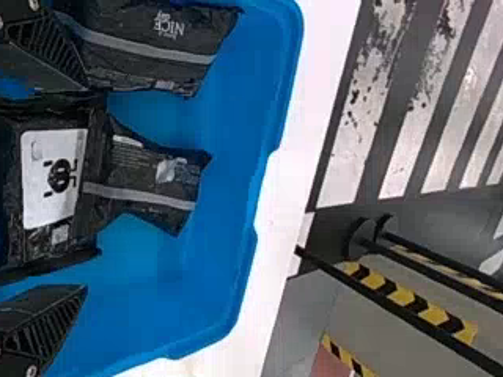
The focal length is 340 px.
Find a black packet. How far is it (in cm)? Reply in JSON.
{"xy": [35, 128], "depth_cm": 20.3}
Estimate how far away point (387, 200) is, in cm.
247.5
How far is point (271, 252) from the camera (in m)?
0.482
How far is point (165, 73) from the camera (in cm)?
24.1
